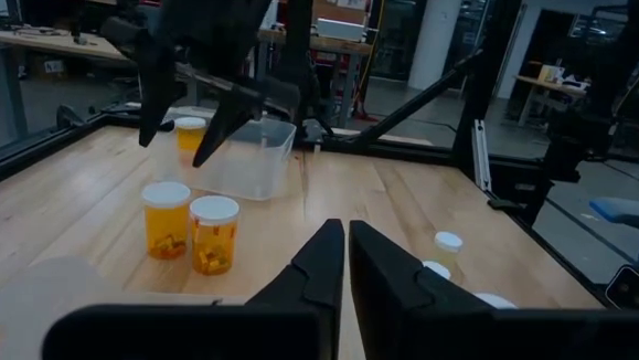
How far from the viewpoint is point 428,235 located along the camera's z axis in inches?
19.53

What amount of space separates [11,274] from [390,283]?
15.10 inches

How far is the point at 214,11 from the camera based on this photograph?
0.306 m

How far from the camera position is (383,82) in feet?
16.282

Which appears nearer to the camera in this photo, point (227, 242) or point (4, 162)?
point (227, 242)

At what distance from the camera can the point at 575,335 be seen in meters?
0.036

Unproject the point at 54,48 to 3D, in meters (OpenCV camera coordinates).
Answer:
(-1.535, -0.764, 2.038)

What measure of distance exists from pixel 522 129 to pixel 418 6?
6.769 feet

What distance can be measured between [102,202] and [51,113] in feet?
11.268

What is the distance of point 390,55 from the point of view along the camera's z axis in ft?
15.893

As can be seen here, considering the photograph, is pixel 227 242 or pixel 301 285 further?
pixel 227 242

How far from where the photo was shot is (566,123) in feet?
2.574

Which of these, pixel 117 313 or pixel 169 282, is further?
pixel 169 282

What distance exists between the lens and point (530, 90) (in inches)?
177.98

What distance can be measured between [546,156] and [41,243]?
0.944 meters

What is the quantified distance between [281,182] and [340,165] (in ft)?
0.532

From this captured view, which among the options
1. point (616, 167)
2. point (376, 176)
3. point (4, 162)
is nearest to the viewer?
point (4, 162)

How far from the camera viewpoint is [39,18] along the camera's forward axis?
3798 mm

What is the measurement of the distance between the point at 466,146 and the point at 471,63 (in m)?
0.172

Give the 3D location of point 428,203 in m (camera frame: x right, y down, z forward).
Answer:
(0.181, 0.040, 0.595)

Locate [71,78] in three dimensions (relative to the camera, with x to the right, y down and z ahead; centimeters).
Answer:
(-299.9, -121.9, 425.5)

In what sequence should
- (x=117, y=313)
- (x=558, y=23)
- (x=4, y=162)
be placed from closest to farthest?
(x=117, y=313)
(x=4, y=162)
(x=558, y=23)

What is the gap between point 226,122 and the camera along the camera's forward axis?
0.327 meters
